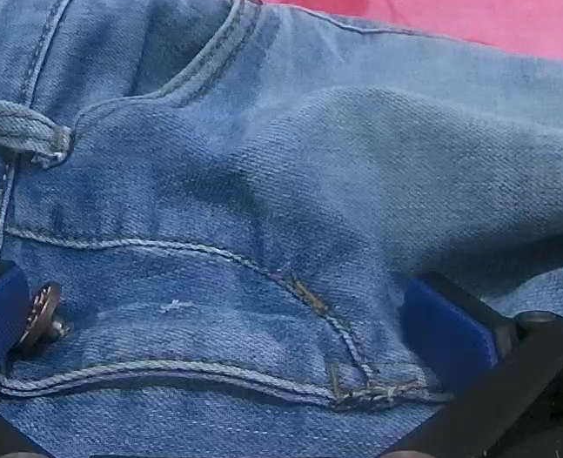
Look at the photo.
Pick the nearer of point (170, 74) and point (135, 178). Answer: Point (135, 178)
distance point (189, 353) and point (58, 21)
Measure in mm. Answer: 116 millimeters
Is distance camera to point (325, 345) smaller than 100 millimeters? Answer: No
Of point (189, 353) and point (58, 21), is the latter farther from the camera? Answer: Yes
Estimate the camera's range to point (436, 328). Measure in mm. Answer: 127 millimeters
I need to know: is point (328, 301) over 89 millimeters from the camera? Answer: Yes
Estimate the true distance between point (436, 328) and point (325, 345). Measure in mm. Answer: 25 millimeters
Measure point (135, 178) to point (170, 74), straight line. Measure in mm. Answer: 45 millimeters
